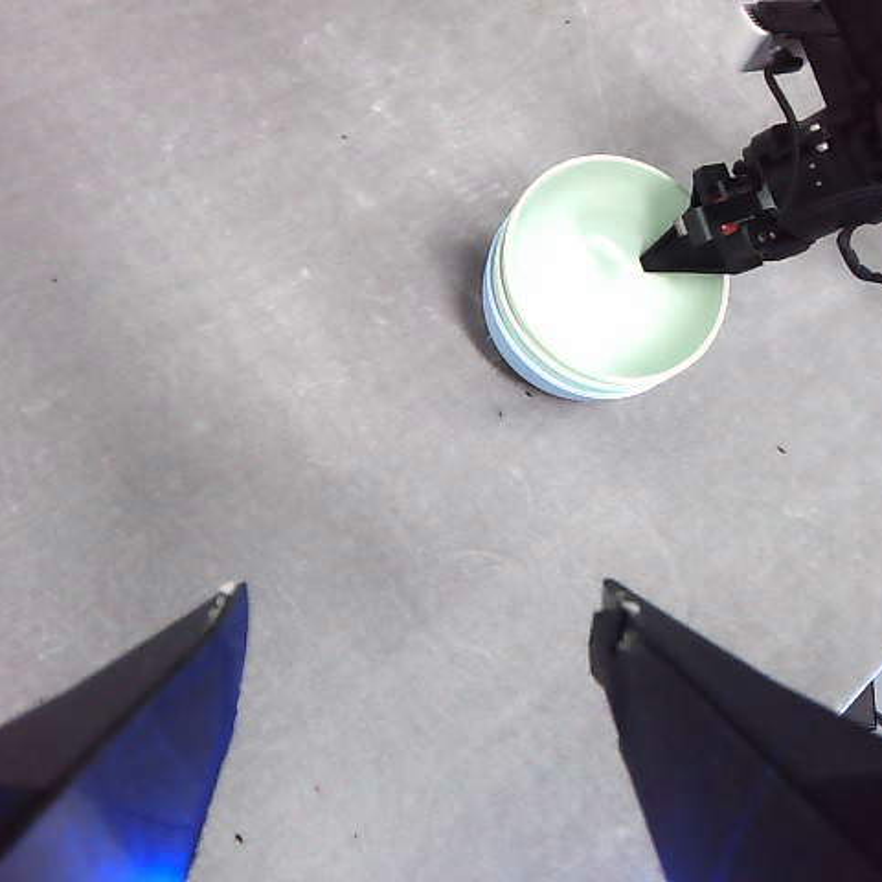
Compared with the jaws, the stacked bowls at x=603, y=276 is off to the right.
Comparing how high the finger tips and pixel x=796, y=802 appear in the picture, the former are higher.
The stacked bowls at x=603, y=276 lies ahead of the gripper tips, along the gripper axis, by 0.428 m.
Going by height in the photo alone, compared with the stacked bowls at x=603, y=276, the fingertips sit lower.
